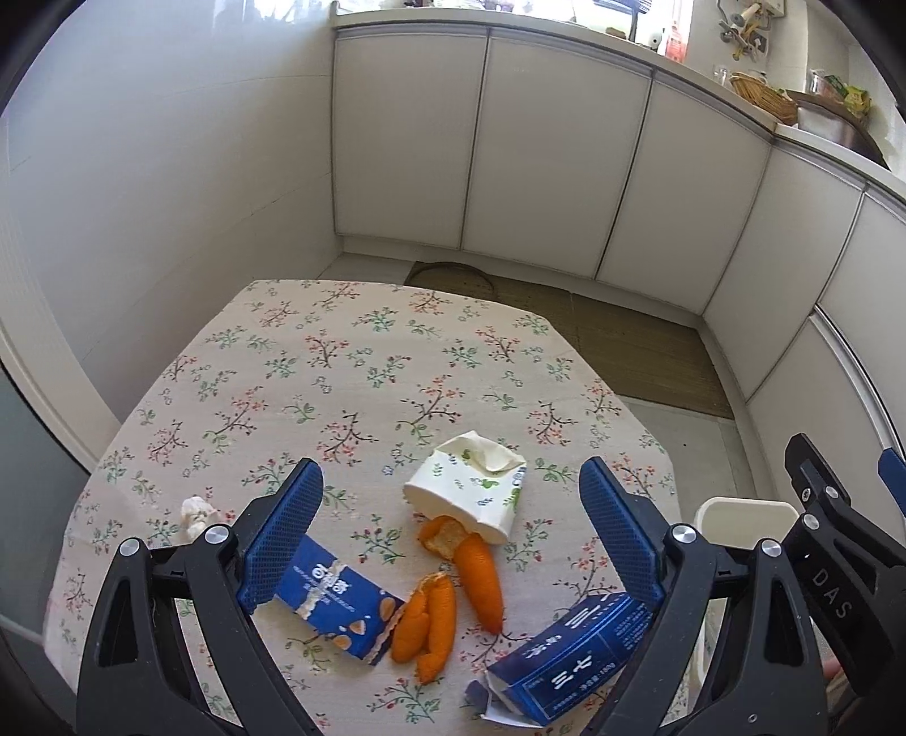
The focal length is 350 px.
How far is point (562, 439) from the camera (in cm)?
33.4
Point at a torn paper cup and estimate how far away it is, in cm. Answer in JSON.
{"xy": [470, 479], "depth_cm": 26.5}
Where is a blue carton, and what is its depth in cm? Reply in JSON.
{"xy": [344, 607], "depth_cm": 19.0}
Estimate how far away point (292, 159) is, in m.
0.659
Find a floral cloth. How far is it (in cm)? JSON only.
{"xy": [354, 376], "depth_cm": 35.2}
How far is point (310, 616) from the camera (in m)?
0.180
